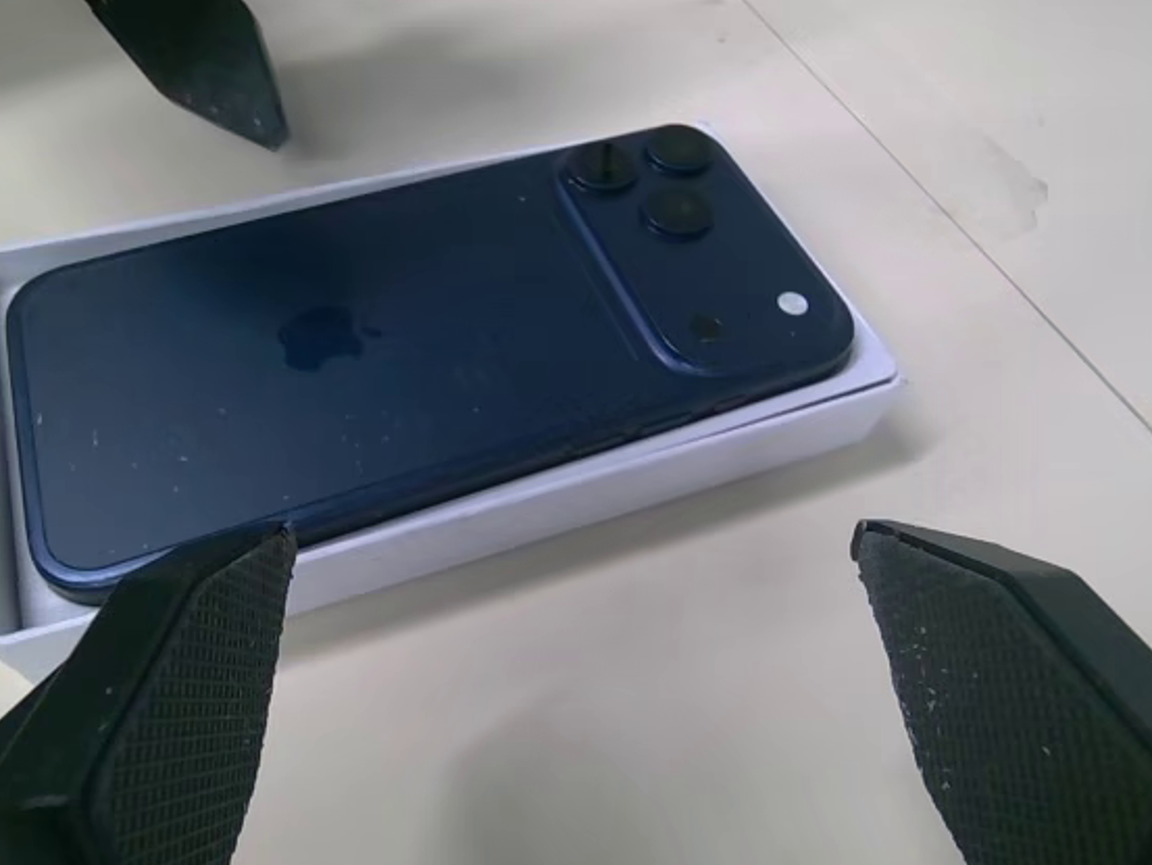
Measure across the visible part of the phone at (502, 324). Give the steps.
Actual span ≈ 16.3 cm
Edge pixels: (17, 450), (799, 247)
Span in pixels = sqrt((799 - 17)^2 + (450 - 247)^2) = 808 px
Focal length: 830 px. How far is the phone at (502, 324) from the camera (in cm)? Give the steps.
Depth = focal length * actual span / span in pixels = 830 * 16.3 / 808 = 16.7 cm
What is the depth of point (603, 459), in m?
0.155
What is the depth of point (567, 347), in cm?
16.3
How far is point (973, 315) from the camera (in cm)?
21.1
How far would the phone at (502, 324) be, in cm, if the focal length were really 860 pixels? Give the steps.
Depth = focal length * actual span / span in pixels = 860 * 16.3 / 808 = 17.3 cm
